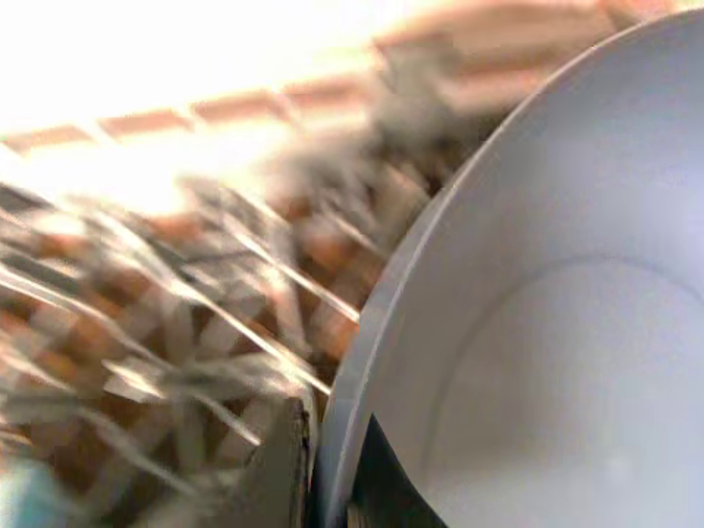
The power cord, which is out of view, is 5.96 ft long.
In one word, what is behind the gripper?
Rack
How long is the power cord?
5.96 ft
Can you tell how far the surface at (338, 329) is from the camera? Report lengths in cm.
24.3 centimetres
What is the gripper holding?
The rim of a pale grey-blue dish
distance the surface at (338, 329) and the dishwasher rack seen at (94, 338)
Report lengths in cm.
12.5 centimetres
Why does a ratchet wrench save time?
It turns a fastener one way and swings back freely, so you needn't lift it off and reposition it.
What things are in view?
A bowl-like dish, a wire rack, dark gripper tips
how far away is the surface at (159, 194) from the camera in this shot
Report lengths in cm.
23.5 centimetres
